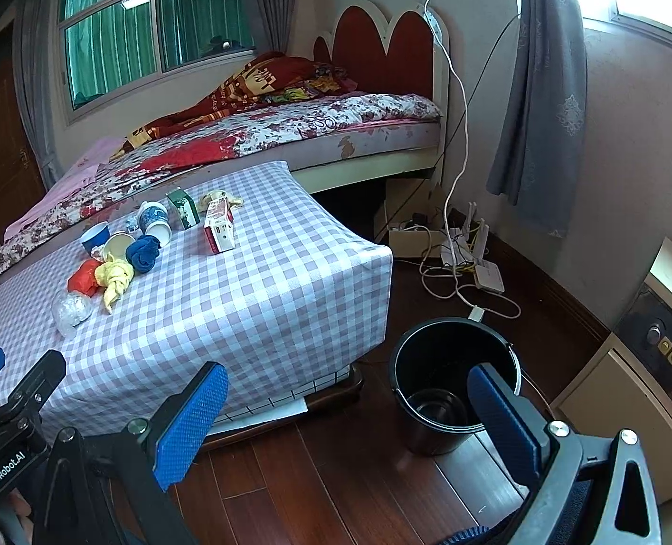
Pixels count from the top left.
Can you see whether the black bucket @ (452,381) or the surface at (263,523) is farther from the camera?

black bucket @ (452,381)

How far away does the surface at (406,88) sit from the point where this was shot? I need it in inches. Round it. Leave out the unit.

43

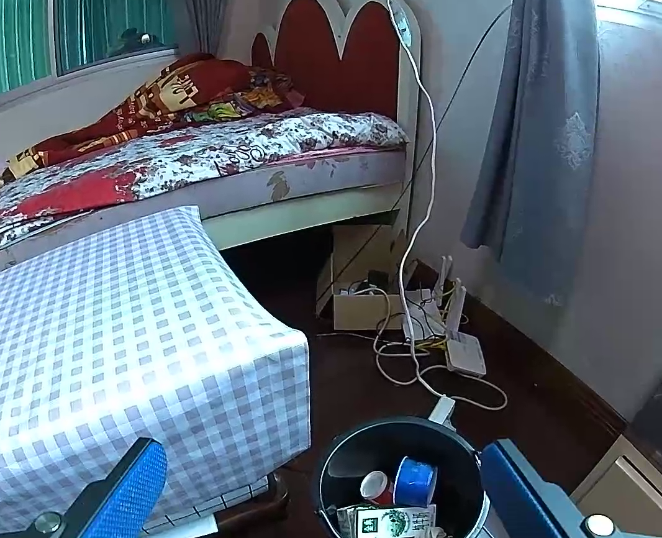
Can you see whether the surface at (472,191) or the surface at (9,288) is farther from the camera?

surface at (472,191)

How far away does the router @ (464,352) sit from the point where this was shot? I need it in inches. Round it. Leave out the unit.

37

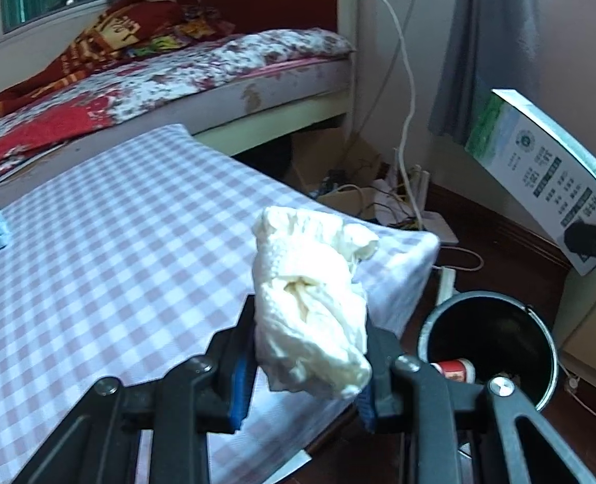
Can you see whether the round black bin @ (488,338) or the crumpled white tissue wad @ (313,301) is farther from the camera?

round black bin

How far away does the surface at (387,398) sit from the point where this was shot? I need it in inches. Round it. Leave out the unit.

3

